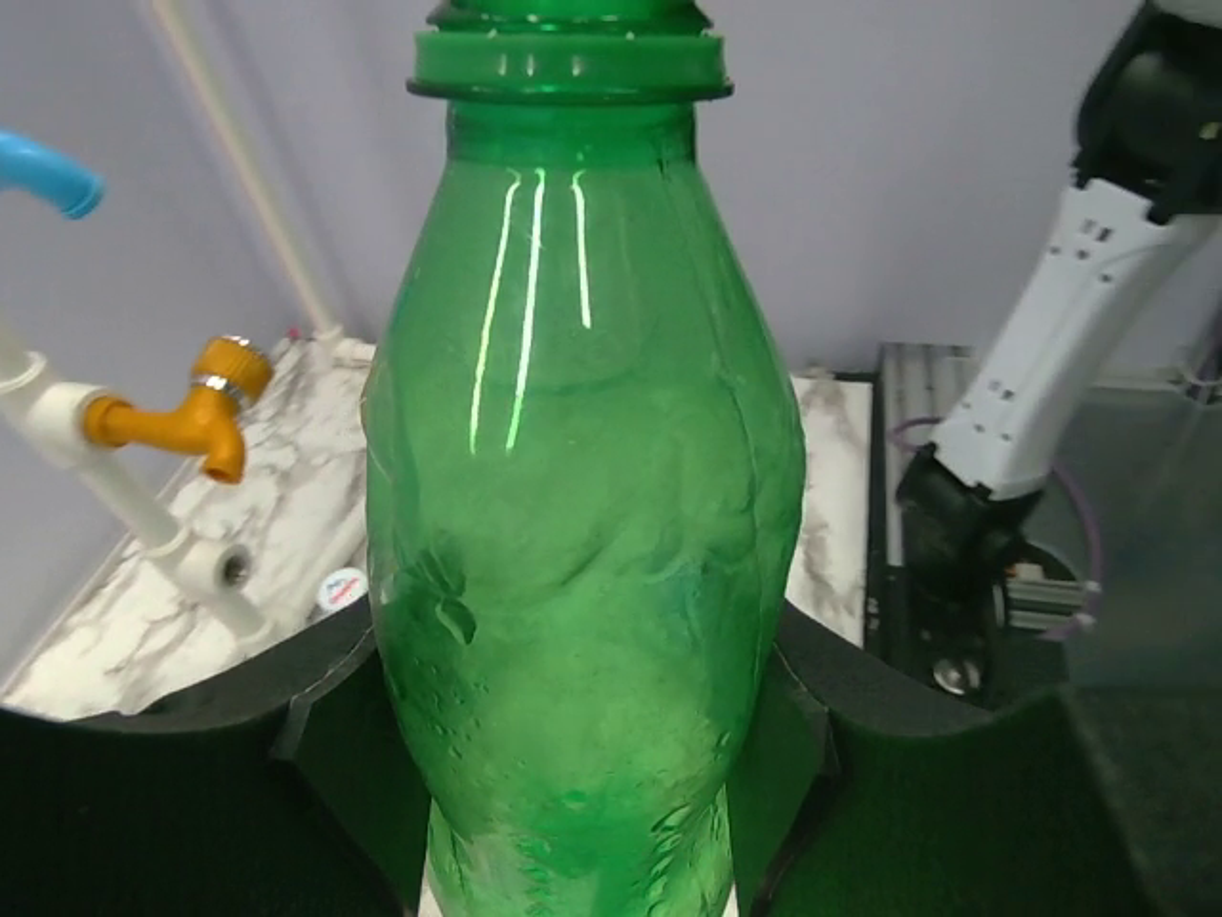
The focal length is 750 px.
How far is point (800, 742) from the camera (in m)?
0.08
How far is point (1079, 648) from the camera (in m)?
0.57
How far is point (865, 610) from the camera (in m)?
0.61
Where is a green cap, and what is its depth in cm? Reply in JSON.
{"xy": [562, 52], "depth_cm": 6.2}
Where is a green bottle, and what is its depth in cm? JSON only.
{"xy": [587, 459], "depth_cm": 7.2}
